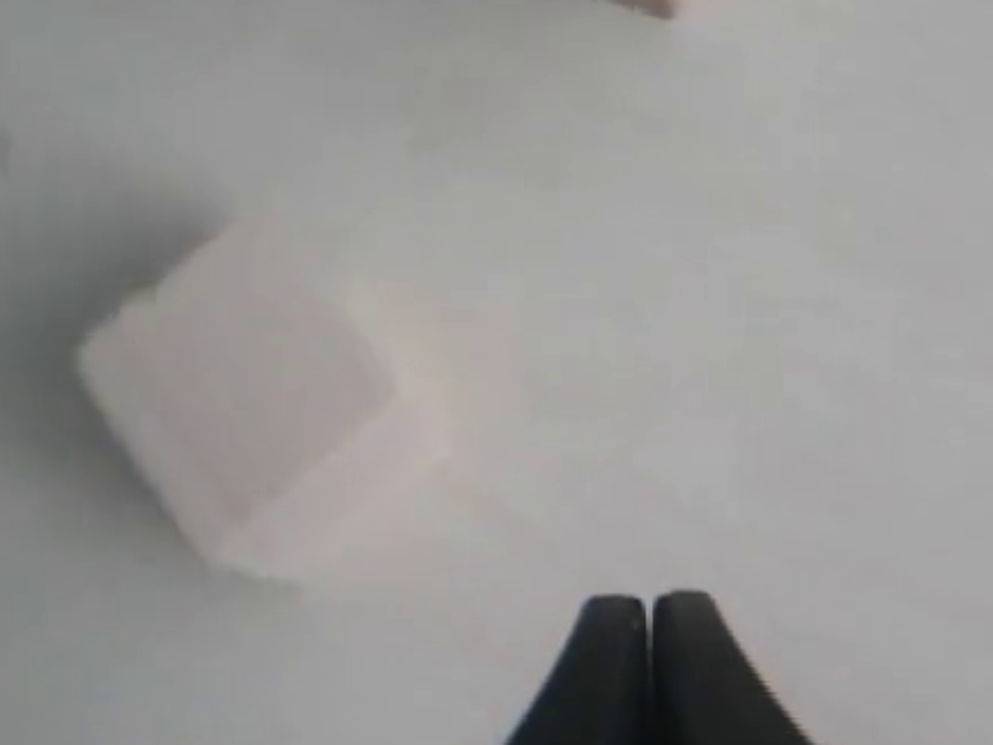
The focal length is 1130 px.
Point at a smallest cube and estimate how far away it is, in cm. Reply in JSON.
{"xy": [258, 403], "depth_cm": 22.2}
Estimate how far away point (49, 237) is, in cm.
29.4
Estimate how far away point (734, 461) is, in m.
0.263
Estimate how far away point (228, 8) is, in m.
0.303
